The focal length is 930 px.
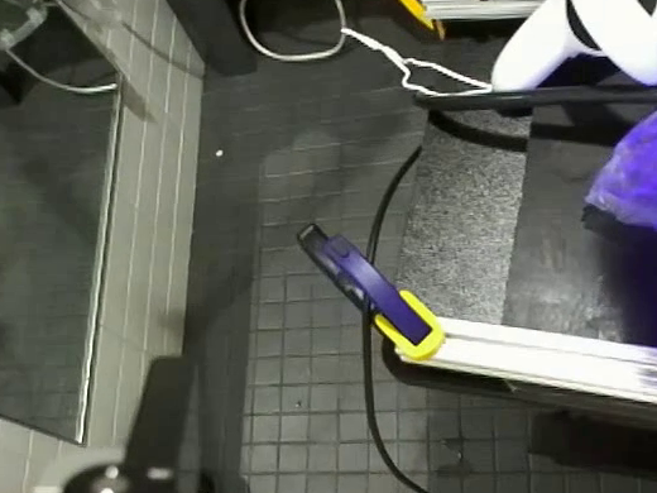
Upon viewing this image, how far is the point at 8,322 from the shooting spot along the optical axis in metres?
1.820

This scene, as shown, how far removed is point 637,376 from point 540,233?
11.6 cm

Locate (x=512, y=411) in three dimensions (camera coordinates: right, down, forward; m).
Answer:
(0.307, 0.278, 1.561)

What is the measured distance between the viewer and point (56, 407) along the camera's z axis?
1.434 metres

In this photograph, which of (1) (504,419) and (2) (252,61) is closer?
(1) (504,419)

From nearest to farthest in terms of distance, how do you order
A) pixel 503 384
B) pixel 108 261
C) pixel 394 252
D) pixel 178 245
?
1. pixel 503 384
2. pixel 394 252
3. pixel 108 261
4. pixel 178 245

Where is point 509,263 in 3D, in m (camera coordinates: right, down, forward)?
(0.114, 0.011, 0.594)

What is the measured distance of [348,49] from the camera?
1941 mm

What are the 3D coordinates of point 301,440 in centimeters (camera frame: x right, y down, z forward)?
(-5.0, 35.3, 166.7)

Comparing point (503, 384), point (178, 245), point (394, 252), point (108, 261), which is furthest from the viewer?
point (178, 245)

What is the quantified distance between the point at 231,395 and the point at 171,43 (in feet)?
2.360

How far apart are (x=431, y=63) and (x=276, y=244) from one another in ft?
3.826

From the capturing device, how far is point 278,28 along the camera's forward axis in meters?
1.996

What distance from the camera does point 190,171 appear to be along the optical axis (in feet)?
6.309

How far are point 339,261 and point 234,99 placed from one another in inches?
58.24

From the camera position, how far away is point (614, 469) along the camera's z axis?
4.809 feet

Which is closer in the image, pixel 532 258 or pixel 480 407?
pixel 532 258

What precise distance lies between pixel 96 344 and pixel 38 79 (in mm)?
781

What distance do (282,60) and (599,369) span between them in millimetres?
1533

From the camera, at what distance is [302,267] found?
1794 mm

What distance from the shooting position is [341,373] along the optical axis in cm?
168.9

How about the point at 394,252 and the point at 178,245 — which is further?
the point at 178,245

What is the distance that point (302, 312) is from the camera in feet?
5.772
